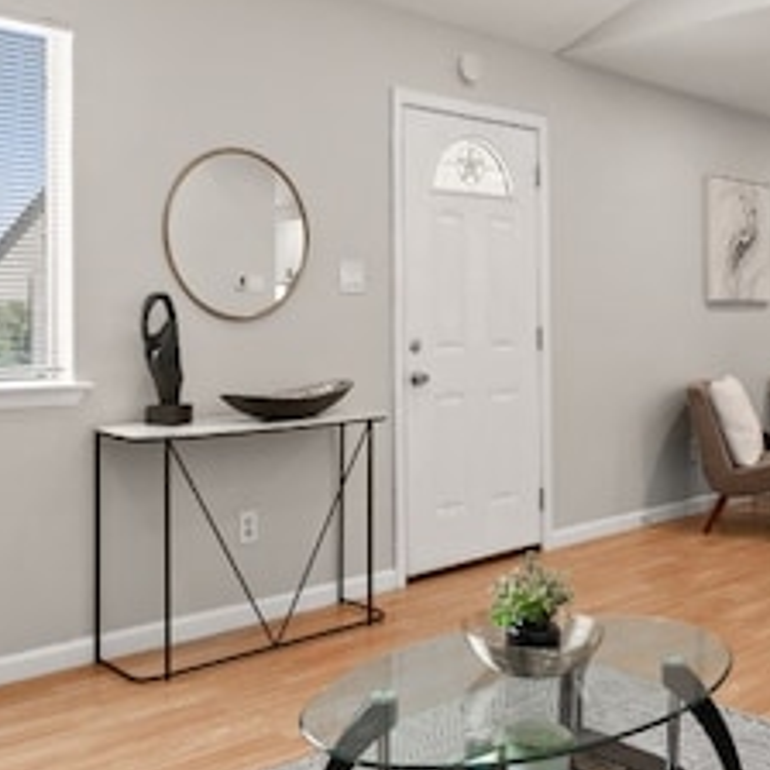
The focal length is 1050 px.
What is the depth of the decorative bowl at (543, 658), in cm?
211.7
